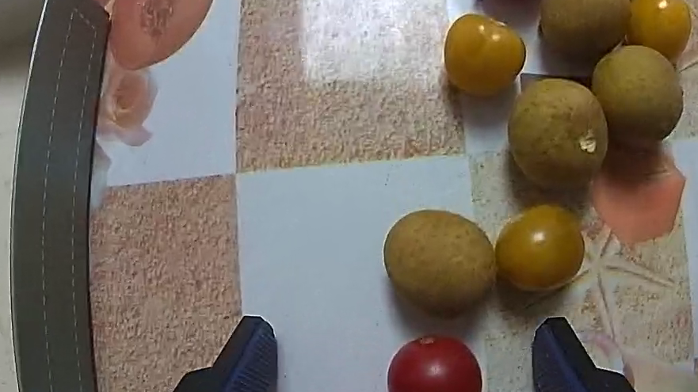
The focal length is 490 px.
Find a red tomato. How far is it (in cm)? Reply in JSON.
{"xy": [434, 374], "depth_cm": 10.5}
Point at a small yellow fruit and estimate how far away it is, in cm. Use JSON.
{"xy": [658, 16], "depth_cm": 11.9}
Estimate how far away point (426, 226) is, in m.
0.108
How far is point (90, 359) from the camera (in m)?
0.119
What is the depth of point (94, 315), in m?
0.124
